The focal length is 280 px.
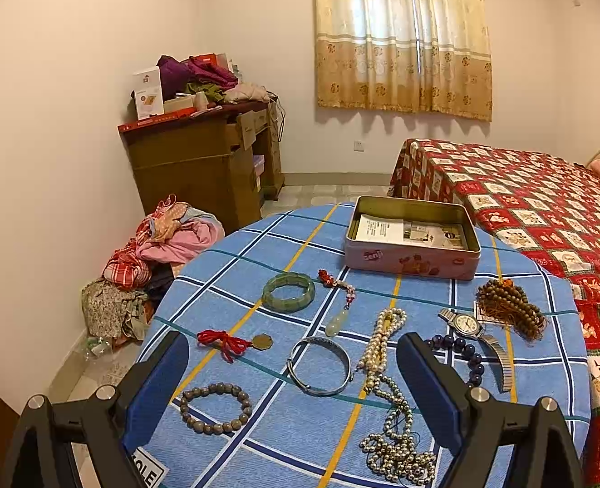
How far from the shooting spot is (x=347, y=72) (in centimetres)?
185.0

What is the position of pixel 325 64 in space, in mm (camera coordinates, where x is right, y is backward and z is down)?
(203, -1835, -1391)

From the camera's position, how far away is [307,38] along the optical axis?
1.769 meters

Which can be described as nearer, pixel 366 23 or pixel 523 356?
pixel 523 356

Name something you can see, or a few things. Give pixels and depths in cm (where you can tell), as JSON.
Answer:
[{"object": "plain silver bangle", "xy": [319, 366]}, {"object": "chunky green jade bangle", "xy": [289, 292]}, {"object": "grey bead bracelet", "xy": [216, 407]}, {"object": "red tassel", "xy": [327, 278], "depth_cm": 37.5}, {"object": "brass coin", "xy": [262, 341], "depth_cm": 29.1}, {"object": "blue checked tablecloth", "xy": [289, 458], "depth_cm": 17.3}]

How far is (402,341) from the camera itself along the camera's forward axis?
0.332 ft

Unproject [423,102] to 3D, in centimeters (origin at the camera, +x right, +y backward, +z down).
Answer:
(97.9, -186.0, -112.9)

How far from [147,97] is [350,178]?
5.701 ft

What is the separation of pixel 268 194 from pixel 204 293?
1875 mm

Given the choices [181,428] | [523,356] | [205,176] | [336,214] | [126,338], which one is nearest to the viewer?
[181,428]

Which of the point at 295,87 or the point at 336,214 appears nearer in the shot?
the point at 336,214

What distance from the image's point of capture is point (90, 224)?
98.1 cm

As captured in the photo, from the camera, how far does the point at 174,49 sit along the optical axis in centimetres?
143.3

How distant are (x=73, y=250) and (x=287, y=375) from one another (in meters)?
1.124

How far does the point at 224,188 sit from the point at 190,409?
3.834ft

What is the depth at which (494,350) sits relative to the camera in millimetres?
230

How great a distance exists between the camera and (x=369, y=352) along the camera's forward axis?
25.8 centimetres

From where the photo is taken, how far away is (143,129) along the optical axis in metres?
1.129
